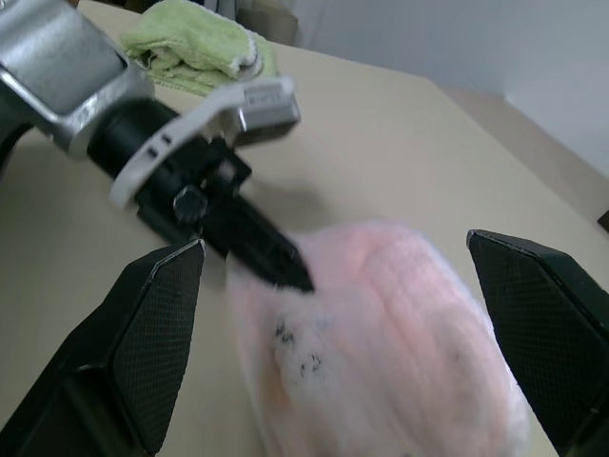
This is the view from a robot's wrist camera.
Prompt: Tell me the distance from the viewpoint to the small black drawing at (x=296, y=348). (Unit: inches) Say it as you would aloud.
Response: Seven inches.

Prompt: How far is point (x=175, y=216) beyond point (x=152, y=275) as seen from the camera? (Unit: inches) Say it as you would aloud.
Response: Four inches.

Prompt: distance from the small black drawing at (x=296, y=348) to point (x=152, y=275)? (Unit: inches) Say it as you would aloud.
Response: Five inches.

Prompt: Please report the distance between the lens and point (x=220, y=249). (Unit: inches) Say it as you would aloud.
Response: Eight inches.

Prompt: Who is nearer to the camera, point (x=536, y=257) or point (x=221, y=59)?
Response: Point (x=536, y=257).

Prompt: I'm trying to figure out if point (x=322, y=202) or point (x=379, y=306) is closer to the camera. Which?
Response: Point (x=379, y=306).

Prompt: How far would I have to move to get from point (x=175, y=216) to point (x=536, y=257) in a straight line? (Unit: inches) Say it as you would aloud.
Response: Six inches.

